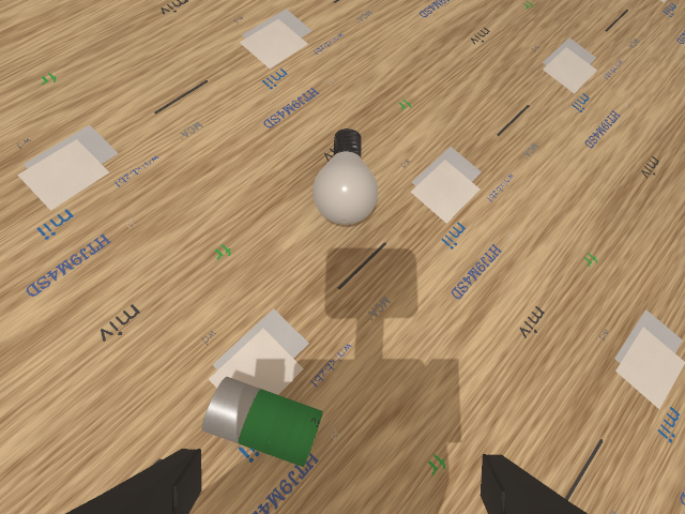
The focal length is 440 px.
The battery at (262, 421) has a depth from the camera of 20 centimetres.
The segment joining point (287, 509) and the bulb at (346, 182) has a length of 16 centimetres.
The camera sees point (287, 509) at a depth of 21 centimetres.
The distance from the camera to the bulb at (346, 182) comes out to 24 centimetres.
The camera is separated from point (225, 424) by 20 centimetres.
Weighing point (485, 239) against point (303, 452) for camera distance, the nearer is point (303, 452).
The depth of point (139, 263) is 25 centimetres.
Checking point (615, 47) against point (285, 368), the one with less depth is point (285, 368).
